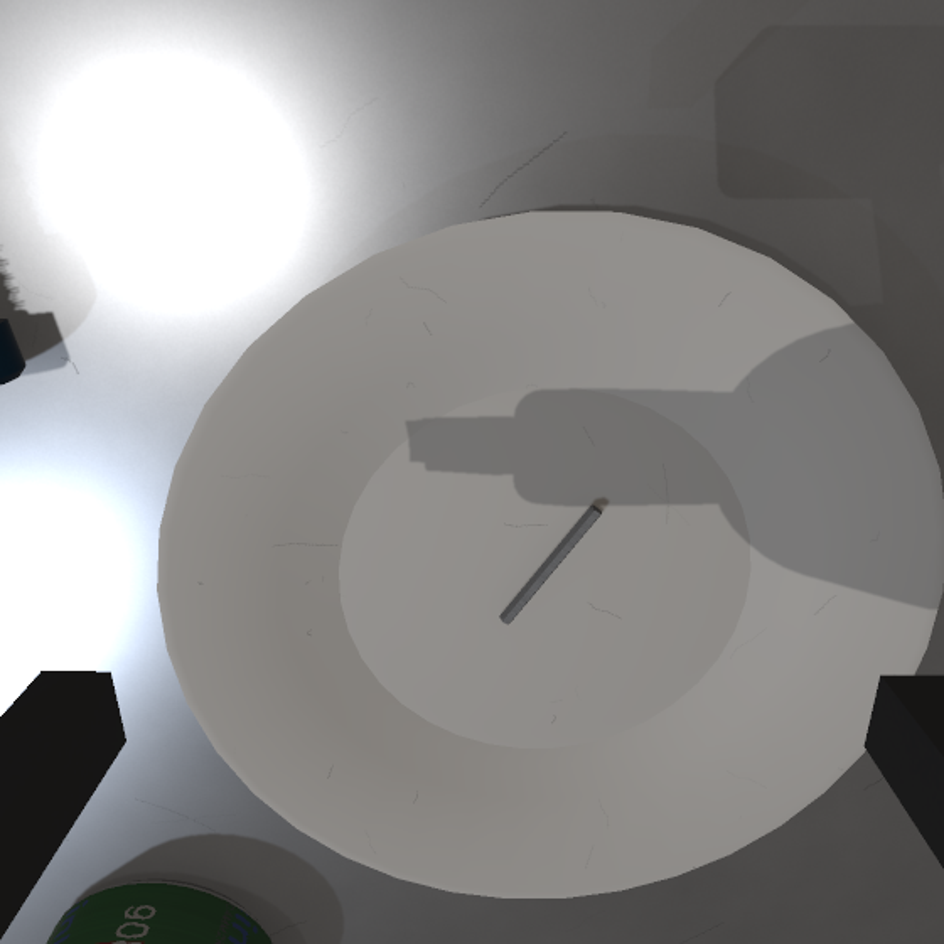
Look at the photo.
Nearest to the fingers out of the plate seen at (x=464, y=484) and the point at (x=253, y=252)?

The plate seen at (x=464, y=484).

Nearest to the fingers out of the point at (x=2, y=292) and the driver bit seen at (x=550, y=563)?

The driver bit seen at (x=550, y=563).

What's the left/right, up/down, in/out move that gets the jaws onto the point at (x=329, y=358) (inches)?

2 inches to the left, then 1 inch up, then 4 inches forward.

